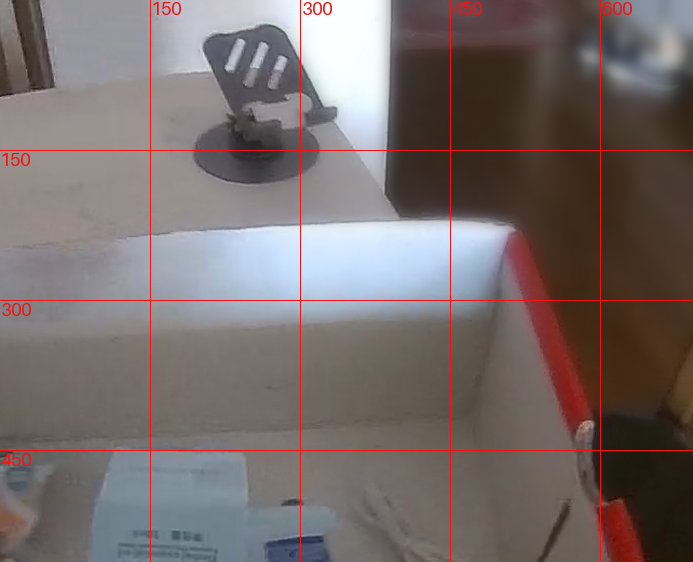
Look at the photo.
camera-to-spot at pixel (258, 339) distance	32.2 cm
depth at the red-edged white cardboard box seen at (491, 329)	32.8 cm
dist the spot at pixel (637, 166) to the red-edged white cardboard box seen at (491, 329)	186.3 cm
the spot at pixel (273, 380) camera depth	33.7 cm
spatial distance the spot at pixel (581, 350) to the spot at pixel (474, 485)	122.2 cm
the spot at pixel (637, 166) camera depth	201.7 cm
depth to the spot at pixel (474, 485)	33.9 cm
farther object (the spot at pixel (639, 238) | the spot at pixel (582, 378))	The spot at pixel (639, 238)
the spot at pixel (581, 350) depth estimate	149.6 cm
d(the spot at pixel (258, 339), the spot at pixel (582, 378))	122.4 cm
